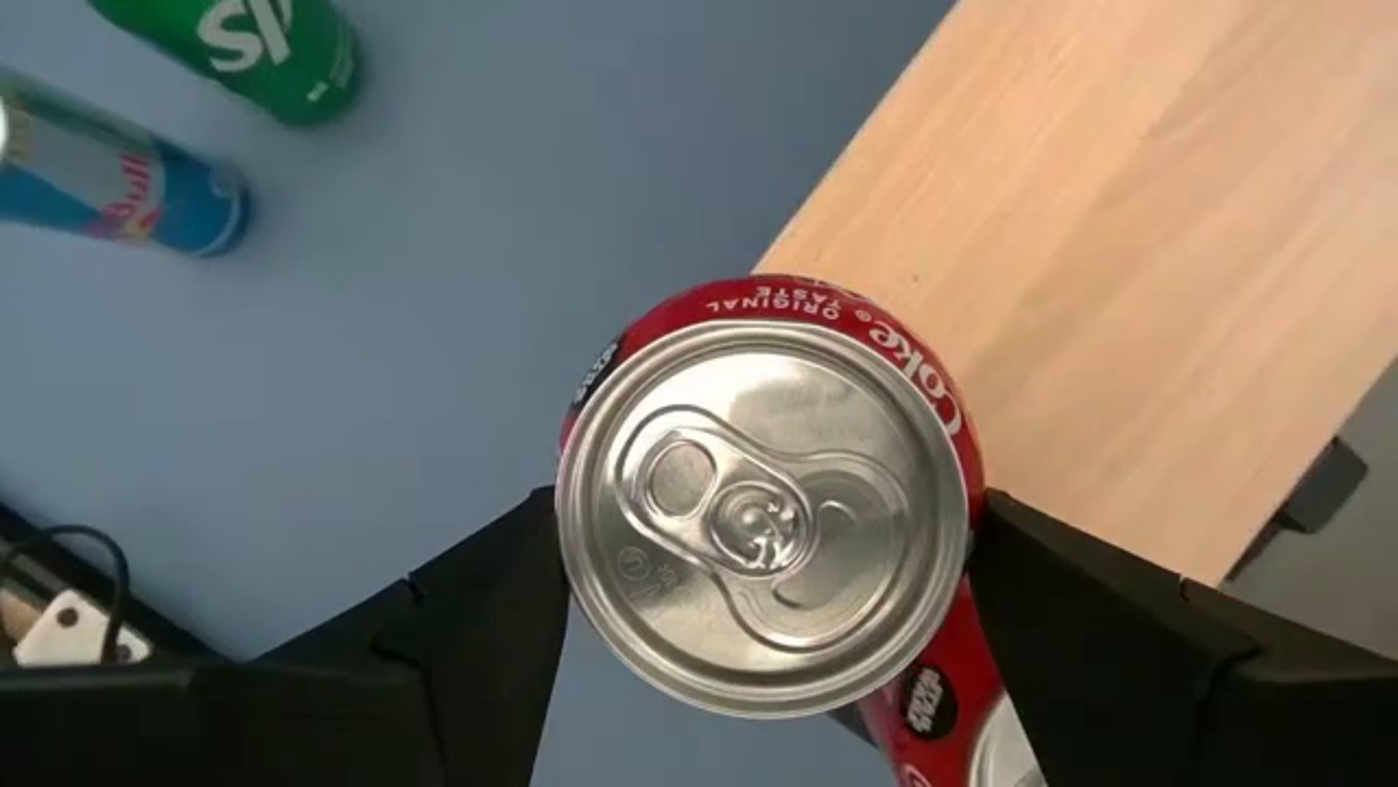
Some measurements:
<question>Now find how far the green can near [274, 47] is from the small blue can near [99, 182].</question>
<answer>approximately 87 millimeters</answer>
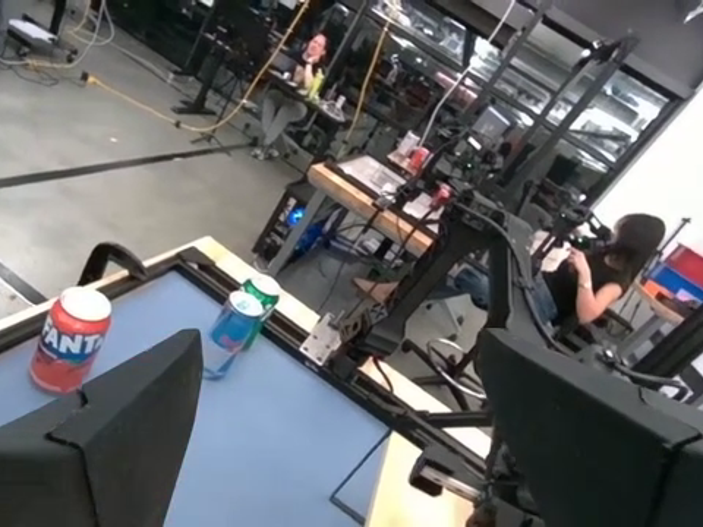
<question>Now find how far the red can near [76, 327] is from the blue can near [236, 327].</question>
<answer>approximately 225 millimeters</answer>
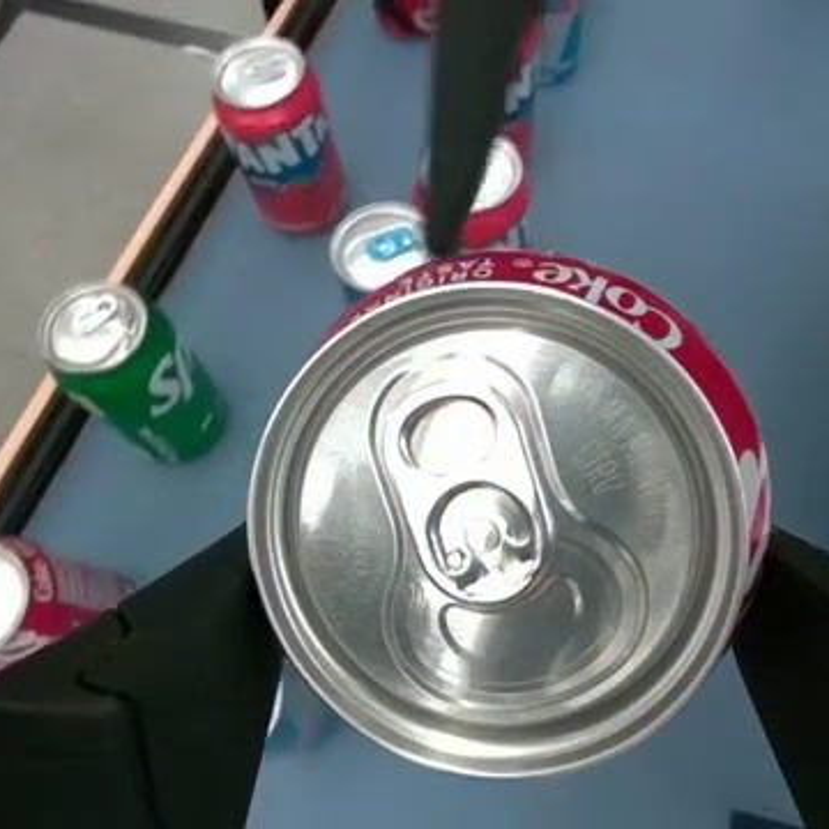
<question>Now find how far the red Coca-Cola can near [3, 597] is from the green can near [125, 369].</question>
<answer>approximately 121 millimeters</answer>
